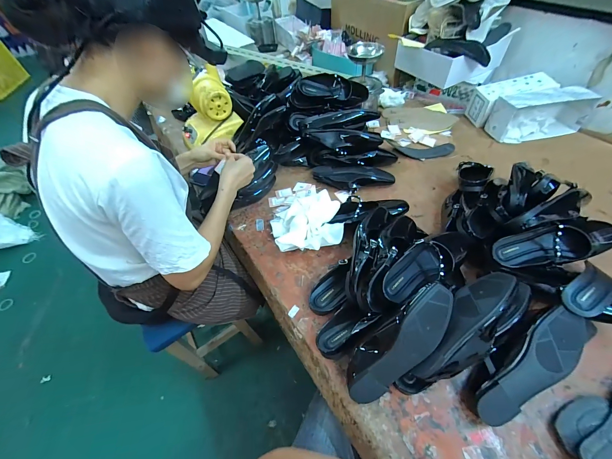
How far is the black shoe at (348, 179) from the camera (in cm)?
77.7
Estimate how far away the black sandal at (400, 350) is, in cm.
43.2
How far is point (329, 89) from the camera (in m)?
0.81
